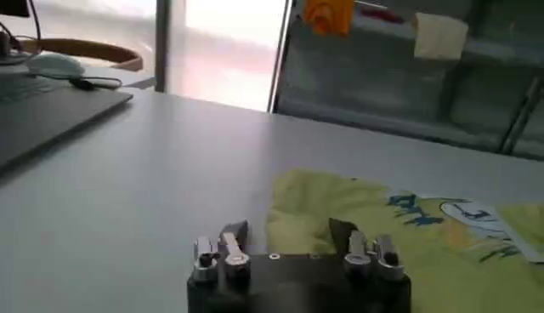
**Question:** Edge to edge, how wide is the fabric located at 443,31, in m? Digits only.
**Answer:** 0.195

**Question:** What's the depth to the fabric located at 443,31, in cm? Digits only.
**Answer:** 107.6

